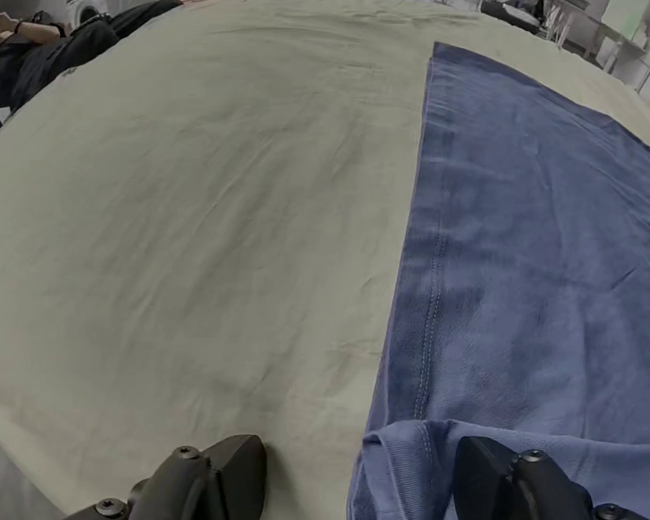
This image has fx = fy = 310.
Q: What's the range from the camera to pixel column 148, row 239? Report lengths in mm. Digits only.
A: 150
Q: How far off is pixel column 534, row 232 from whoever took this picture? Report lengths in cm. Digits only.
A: 14.7
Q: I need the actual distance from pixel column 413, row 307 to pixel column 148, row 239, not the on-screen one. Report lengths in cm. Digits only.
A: 13.9
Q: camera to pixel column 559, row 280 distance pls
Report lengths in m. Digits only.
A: 0.128
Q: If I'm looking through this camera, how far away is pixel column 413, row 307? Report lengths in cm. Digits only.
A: 12.2
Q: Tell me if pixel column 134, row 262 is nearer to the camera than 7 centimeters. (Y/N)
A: N
